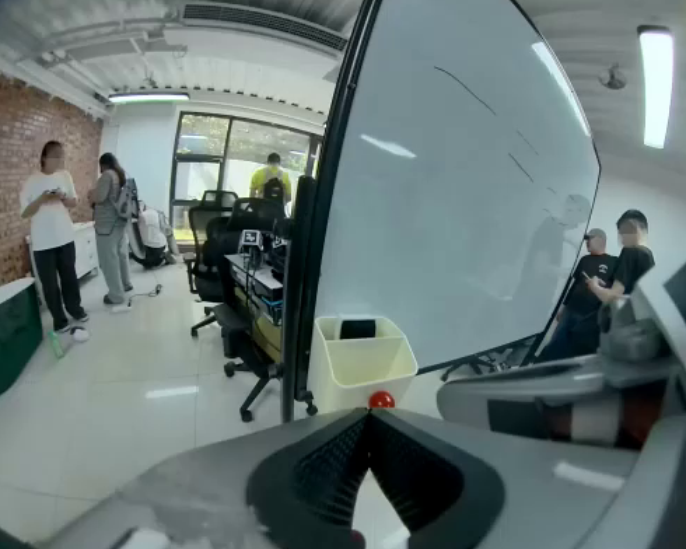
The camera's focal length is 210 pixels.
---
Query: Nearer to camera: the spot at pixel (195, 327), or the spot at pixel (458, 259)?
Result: The spot at pixel (458, 259) sits closer.
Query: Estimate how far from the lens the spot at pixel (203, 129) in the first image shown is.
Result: The depth is 2.900 meters.
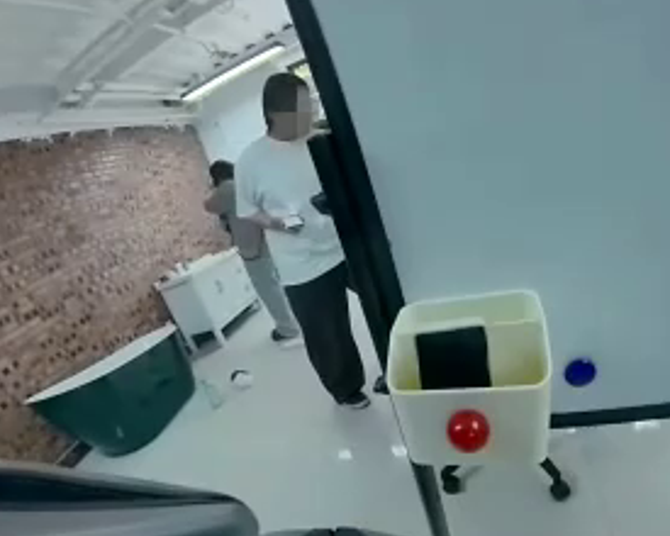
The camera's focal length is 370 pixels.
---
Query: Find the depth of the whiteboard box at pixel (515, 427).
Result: Looks like 0.217 meters.
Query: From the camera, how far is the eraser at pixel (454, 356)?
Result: 0.280 meters, roughly.
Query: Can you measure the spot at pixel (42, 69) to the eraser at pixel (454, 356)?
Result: It's about 3.384 meters.
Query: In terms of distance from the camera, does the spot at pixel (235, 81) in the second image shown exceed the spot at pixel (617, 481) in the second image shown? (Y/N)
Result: Y
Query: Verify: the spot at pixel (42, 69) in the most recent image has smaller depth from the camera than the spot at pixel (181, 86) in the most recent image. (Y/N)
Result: Y
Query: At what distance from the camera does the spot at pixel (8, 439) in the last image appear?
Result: 1.837 meters.
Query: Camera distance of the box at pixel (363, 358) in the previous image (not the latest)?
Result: 0.271 meters or so.
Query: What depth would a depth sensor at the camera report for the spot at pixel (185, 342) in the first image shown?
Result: Its depth is about 1.368 meters.
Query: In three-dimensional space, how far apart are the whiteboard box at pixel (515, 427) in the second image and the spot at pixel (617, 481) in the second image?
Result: Approximately 1.186 meters.
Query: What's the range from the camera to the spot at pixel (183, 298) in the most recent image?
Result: Its depth is about 3.390 meters.
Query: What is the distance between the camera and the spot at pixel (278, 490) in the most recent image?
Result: Estimated at 1.379 meters.
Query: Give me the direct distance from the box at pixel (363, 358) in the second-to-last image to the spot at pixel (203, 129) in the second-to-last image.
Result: I get 4.370 meters.
